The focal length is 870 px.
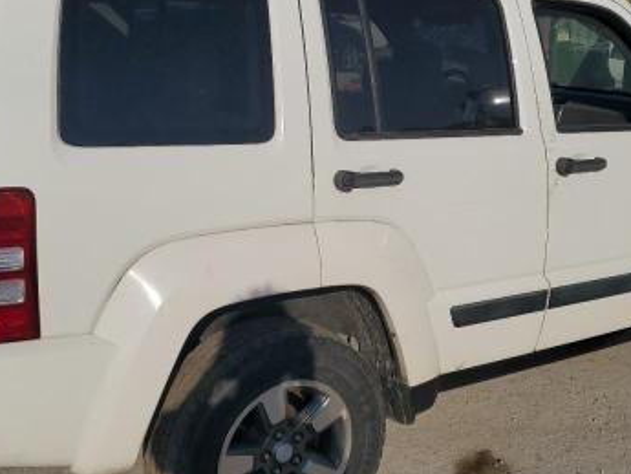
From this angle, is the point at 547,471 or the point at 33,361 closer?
the point at 33,361

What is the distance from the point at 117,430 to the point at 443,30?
170 centimetres

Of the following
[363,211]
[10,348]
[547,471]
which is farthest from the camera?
[547,471]

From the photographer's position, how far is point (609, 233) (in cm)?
336

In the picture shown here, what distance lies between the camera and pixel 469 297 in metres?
3.05

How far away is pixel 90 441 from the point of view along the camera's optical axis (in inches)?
97.0

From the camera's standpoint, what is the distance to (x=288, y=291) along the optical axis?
8.56ft

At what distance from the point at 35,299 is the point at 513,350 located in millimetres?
1755

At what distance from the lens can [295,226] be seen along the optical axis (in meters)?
2.64

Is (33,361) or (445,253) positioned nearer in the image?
(33,361)

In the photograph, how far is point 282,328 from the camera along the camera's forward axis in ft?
8.75

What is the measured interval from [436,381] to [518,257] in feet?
1.79

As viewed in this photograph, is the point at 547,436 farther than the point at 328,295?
Yes

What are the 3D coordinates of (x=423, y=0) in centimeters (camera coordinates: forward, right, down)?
(297, 37, -81)

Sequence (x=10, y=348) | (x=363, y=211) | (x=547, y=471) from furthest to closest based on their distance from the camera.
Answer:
(x=547, y=471)
(x=363, y=211)
(x=10, y=348)

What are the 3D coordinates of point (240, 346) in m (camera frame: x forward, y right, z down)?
(2.60, -0.22, 0.32)

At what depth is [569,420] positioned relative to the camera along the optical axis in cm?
385

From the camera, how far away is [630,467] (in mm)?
3439

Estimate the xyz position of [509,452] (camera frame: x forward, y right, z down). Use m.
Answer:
(3.57, 0.80, 0.89)

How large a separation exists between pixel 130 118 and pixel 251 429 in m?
1.04

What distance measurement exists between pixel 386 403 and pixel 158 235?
112 cm

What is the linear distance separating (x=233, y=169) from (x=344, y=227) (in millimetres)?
402

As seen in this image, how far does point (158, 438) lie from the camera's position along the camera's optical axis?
2.61 m
